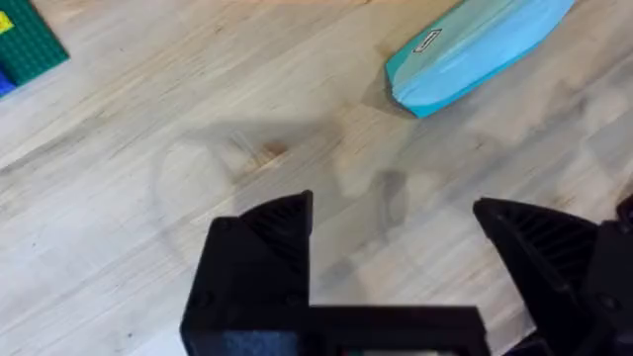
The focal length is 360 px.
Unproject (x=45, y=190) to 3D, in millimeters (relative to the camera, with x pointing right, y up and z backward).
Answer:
(-276, -9, -371)

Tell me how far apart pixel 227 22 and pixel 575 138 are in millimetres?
448

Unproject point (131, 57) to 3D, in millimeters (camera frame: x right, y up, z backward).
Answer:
(-194, 131, -383)

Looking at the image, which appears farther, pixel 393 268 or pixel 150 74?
pixel 393 268

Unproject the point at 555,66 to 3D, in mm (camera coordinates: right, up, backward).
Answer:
(305, 145, -455)

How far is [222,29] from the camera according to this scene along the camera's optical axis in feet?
1.297

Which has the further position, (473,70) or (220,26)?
(220,26)

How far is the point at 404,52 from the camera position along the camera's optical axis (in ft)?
1.278

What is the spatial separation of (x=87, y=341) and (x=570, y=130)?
614 mm

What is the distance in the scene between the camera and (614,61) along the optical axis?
46.7 cm

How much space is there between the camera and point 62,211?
0.373 metres

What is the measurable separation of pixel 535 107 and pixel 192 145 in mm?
417

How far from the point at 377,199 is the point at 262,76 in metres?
0.191

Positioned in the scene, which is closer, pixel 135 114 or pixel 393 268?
pixel 135 114

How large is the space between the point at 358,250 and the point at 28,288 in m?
0.348

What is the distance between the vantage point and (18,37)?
1.189ft

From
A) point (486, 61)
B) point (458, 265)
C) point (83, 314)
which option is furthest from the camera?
point (458, 265)

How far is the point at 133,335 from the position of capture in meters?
0.382

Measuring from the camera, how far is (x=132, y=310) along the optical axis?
38.2 cm

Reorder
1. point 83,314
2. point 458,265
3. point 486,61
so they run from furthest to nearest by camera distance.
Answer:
point 458,265 → point 83,314 → point 486,61

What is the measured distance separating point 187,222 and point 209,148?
83 millimetres

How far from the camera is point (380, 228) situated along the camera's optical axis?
1.378 feet

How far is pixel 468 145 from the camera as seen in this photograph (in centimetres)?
43.7
